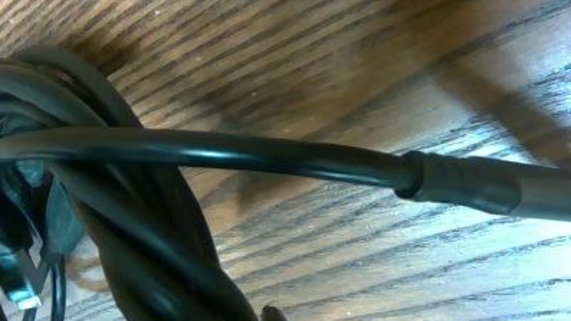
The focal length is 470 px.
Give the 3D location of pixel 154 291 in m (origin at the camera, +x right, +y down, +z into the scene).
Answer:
(-0.021, 0.021, 0.072)

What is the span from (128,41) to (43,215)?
0.061m

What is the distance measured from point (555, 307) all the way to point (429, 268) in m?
0.027

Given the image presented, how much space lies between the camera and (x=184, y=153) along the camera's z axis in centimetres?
6.7

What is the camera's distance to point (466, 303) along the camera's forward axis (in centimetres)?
11.5

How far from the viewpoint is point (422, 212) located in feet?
0.338

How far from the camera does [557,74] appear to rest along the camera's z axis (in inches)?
3.14

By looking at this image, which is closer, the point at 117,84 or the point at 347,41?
the point at 347,41

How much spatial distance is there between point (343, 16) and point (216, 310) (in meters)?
0.055

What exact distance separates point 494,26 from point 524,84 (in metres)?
0.012

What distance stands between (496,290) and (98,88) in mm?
96

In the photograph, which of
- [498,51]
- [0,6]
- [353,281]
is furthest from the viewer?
[353,281]

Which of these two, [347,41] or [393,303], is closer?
[347,41]

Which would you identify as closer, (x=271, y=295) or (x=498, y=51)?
(x=498, y=51)

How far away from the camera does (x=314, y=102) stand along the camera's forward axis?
9.5 cm

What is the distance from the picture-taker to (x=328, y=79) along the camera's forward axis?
3.58 inches

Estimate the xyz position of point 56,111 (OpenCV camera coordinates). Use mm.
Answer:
(-40, -8, 77)

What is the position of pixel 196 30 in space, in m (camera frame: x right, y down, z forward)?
(-0.018, -0.026, 0.092)

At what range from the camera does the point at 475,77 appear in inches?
3.29

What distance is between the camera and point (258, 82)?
3.76 inches

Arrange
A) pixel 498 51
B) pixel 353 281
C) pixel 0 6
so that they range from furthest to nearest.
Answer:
pixel 353 281 > pixel 0 6 > pixel 498 51

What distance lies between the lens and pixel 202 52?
95 mm
